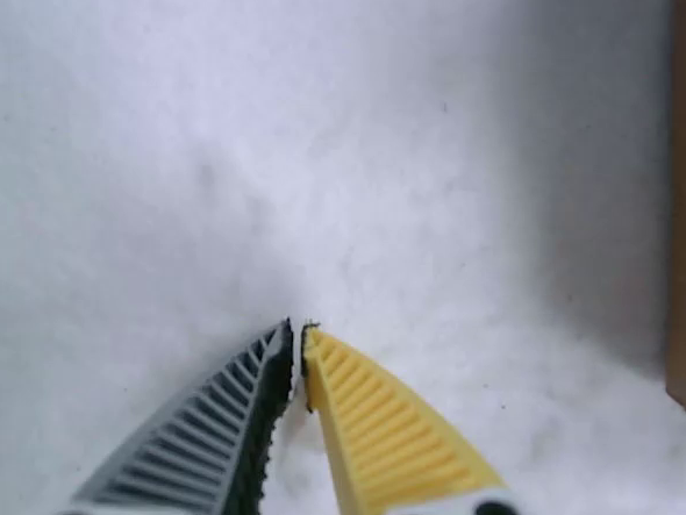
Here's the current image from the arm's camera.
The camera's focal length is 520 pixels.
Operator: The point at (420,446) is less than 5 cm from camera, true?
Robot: no
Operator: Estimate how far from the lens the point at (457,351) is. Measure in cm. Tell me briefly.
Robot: It's about 13.5 cm away.
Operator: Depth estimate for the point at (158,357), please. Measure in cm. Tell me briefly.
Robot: It's roughly 14.0 cm from the lens.
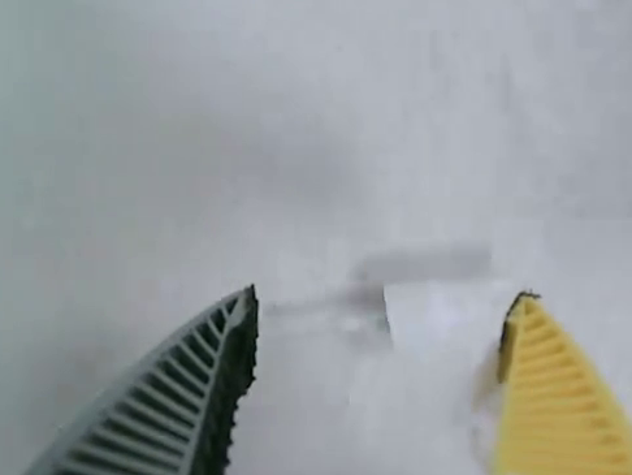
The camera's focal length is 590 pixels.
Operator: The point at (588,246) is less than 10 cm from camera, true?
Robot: no
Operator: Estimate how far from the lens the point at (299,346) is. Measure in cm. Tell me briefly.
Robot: It's about 20.6 cm away.
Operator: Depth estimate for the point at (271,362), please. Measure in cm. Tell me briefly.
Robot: It's roughly 20.8 cm from the lens.
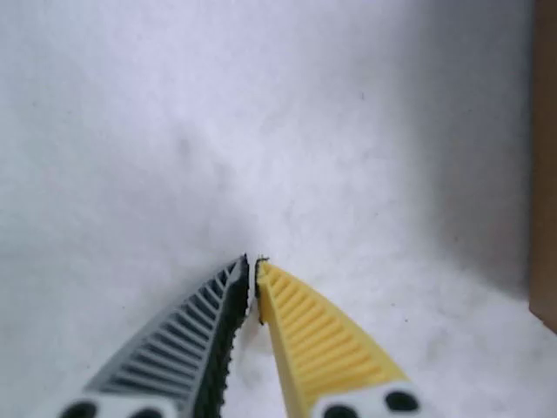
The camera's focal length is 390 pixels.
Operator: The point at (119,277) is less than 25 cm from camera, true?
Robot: yes
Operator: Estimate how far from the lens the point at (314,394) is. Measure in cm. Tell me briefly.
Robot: It's about 8.2 cm away.
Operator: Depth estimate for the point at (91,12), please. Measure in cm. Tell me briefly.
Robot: It's roughly 13.0 cm from the lens.
